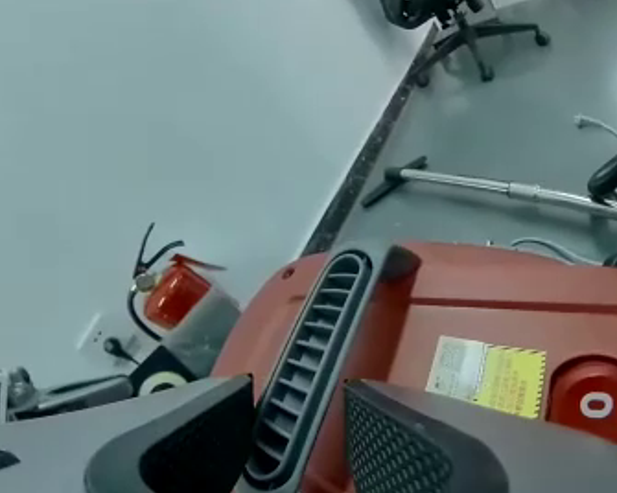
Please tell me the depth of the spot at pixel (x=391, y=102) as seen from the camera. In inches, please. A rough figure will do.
Close to 45 inches.
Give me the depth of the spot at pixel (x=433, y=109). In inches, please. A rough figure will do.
Its depth is about 42 inches.
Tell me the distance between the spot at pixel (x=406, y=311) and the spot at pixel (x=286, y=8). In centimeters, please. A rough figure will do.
Roughly 106 centimeters.
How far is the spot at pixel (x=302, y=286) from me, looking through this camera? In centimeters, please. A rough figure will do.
Somewhere near 18 centimeters.
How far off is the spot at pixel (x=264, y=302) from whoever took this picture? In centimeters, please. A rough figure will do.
Roughly 20 centimeters from the viewpoint.
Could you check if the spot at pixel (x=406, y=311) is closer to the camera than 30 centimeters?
yep
